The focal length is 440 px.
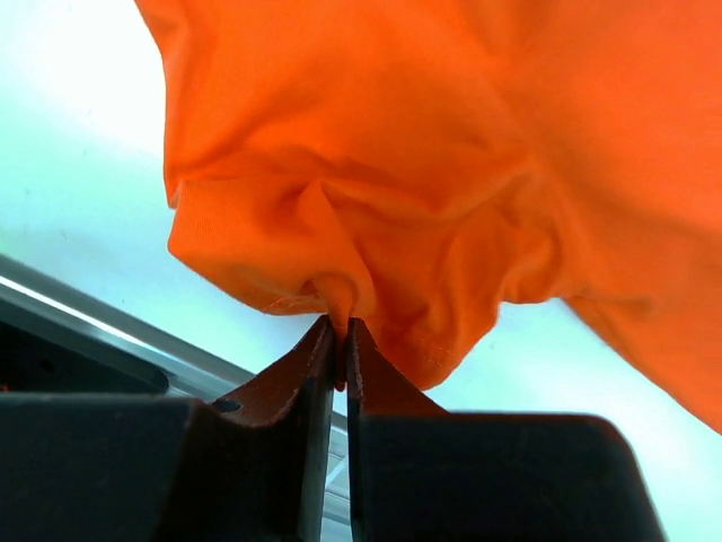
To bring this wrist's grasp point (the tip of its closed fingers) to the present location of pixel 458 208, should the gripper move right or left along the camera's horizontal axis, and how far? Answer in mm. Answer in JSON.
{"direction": "right", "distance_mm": 44}

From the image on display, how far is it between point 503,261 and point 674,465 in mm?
204

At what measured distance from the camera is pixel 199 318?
0.197 m

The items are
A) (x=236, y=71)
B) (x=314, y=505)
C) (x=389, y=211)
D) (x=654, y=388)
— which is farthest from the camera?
(x=654, y=388)

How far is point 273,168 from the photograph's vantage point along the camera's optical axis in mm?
161

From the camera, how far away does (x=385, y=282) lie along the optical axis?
0.584 feet

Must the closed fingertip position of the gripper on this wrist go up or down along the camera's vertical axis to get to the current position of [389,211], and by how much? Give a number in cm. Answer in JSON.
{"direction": "up", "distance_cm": 4.1}

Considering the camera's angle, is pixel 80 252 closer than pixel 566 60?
No

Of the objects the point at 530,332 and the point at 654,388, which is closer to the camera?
the point at 530,332

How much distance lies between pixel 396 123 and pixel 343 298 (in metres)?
0.066

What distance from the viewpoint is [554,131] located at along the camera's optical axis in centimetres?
16.4

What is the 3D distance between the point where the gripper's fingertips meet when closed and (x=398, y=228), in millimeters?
48

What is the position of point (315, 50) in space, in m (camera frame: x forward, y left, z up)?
(0.145, 0.014, 0.074)

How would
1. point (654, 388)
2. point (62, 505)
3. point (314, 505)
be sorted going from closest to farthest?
1. point (62, 505)
2. point (314, 505)
3. point (654, 388)

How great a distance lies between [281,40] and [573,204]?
126mm

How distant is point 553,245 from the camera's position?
0.179 m

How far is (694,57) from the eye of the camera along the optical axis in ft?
0.511

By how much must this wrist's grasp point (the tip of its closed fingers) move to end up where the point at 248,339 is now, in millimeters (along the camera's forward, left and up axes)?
(54, 45, -12)

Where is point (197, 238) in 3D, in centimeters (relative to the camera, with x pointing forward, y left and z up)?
(14.9, 5.4, 1.2)

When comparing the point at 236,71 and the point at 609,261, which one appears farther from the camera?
the point at 609,261

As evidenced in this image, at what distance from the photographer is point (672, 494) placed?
283 mm

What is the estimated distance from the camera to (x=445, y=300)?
18.3cm

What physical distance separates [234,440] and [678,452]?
31.5cm

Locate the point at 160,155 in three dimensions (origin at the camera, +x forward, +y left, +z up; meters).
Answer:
(0.161, 0.073, 0.044)

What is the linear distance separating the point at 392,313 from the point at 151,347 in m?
0.110

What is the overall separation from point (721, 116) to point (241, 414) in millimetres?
202

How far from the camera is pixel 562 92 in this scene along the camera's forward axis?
0.158m
